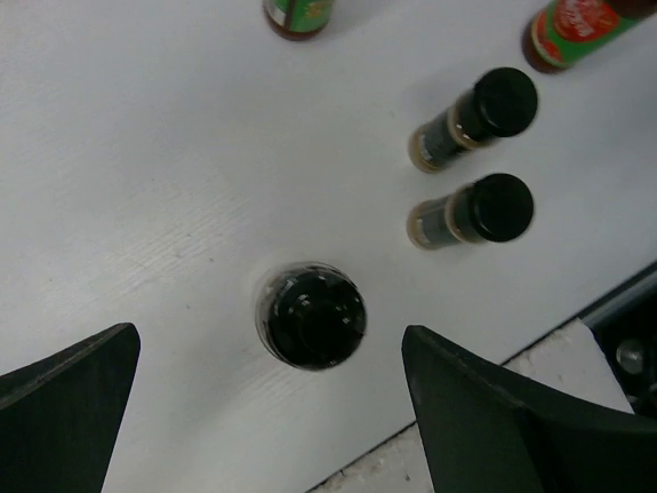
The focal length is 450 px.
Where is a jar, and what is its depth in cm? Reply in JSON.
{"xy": [311, 316], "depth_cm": 21.3}
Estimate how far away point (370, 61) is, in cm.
34.9
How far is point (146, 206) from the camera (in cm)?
33.1
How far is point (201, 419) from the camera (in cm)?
33.8
